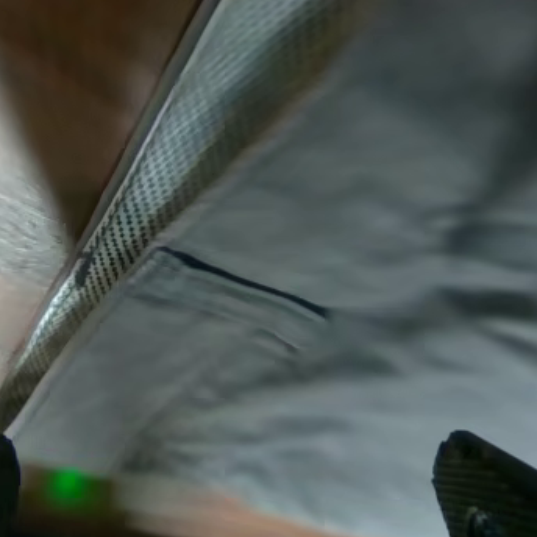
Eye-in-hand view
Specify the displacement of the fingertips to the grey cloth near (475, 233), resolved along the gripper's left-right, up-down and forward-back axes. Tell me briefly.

Head 5.6cm to the right, 3.2cm up and 3.6cm forward.

